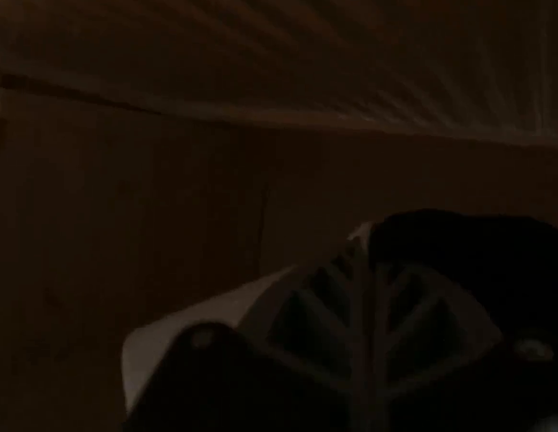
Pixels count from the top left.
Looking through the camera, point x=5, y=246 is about 23.4cm away.
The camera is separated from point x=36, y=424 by 20.6cm.
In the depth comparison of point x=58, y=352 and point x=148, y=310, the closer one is point x=58, y=352.
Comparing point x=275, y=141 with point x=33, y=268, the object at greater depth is point x=275, y=141.
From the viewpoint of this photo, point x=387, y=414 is 6.7cm away.
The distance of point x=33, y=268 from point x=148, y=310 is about 9.1cm.
